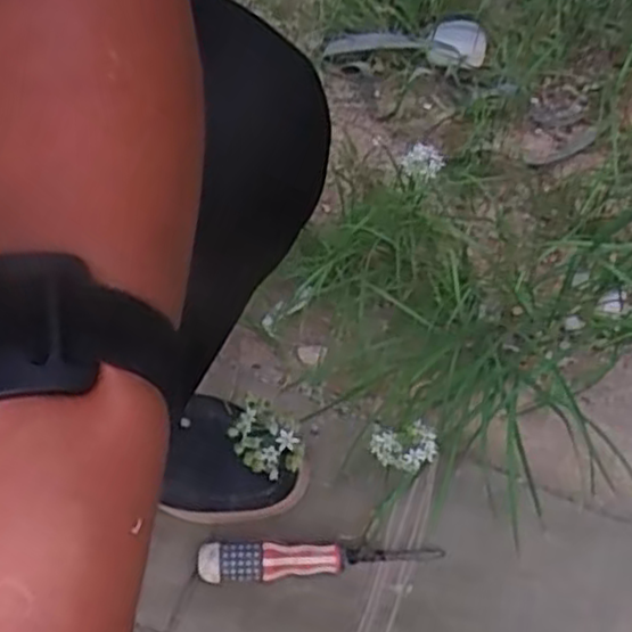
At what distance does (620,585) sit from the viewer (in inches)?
24.86

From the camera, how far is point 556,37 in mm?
803

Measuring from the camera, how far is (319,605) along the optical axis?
0.64 meters

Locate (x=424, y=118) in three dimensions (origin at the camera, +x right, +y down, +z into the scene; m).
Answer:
(0.115, -0.210, 0.872)

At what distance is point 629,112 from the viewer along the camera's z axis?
0.82 m

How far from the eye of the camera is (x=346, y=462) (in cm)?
68.6

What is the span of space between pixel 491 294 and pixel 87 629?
0.60 meters

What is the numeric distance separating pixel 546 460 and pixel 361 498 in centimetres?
15.6

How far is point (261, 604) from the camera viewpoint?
0.65 meters

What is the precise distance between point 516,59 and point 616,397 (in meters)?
0.35

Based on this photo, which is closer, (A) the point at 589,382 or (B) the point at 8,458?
(B) the point at 8,458

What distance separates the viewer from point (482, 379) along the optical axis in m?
0.67

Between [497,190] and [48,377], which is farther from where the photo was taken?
[497,190]

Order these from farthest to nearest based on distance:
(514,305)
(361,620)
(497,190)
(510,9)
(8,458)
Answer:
(510,9) → (497,190) → (514,305) → (361,620) → (8,458)

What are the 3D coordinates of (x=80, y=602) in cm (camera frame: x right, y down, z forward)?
(-4.9, 6.0, 17.1)

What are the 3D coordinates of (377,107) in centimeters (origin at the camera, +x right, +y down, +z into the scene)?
(6.7, -22.6, 88.7)

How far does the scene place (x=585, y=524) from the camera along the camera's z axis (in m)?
0.65

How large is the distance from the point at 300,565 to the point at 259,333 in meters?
0.22

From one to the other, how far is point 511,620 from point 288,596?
17.3cm

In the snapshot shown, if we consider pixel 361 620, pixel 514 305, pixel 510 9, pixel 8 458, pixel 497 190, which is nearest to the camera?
pixel 8 458

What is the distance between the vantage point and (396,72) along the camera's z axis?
2.881 ft

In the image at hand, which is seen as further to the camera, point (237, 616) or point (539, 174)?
point (539, 174)

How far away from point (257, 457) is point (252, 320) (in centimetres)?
34.5
